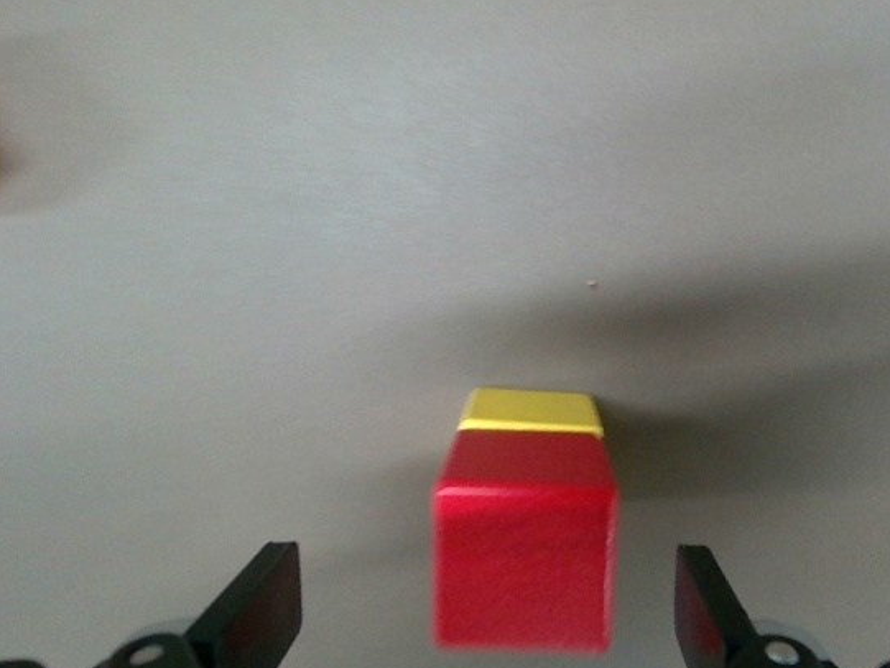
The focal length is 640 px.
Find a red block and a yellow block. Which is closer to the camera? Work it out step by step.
Red block: at (527, 558), depth ~ 17.9 cm
Yellow block: at (530, 412), depth ~ 23.6 cm
Comparison: 17.9 < 23.6
Closer: red block
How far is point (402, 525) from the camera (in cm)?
27.3
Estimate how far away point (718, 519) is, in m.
0.271
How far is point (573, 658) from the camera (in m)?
0.281
